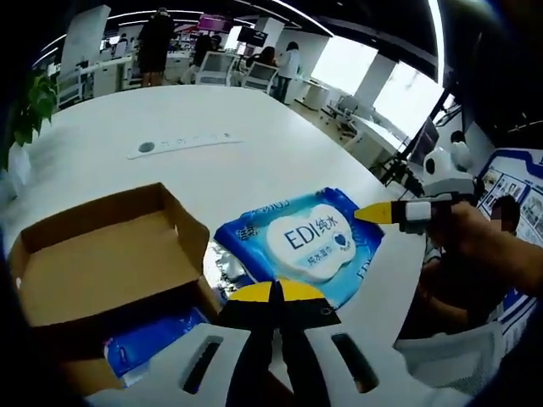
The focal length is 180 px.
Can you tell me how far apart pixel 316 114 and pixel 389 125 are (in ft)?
6.463

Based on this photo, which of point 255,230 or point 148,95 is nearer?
point 255,230

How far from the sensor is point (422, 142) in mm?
563

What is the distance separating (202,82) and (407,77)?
4704 millimetres

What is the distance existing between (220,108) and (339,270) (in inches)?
24.96

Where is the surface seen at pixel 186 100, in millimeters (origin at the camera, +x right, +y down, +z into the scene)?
(-346, -386, 534)

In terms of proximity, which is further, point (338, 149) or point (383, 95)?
point (383, 95)

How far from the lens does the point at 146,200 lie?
0.197m

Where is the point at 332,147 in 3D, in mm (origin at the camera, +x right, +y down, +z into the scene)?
(211, -216, 655)

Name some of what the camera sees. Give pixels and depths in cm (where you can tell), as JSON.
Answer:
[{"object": "shoe box", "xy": [103, 255]}, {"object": "silver foil packet", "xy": [227, 267], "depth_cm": 21.7}, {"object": "white table", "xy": [280, 136], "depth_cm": 54.6}, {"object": "blue pouch", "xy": [148, 335]}, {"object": "blue wet-wipe pack", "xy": [305, 242], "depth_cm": 15.8}]

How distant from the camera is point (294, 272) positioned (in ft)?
0.443

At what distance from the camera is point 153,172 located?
10.75 inches

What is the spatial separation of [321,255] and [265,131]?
47.1 centimetres

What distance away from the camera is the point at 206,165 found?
1.098ft

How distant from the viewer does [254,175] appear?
36.5cm

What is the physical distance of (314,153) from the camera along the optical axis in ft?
1.794

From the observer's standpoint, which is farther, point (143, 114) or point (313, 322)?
point (143, 114)

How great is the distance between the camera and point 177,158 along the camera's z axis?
31.8cm
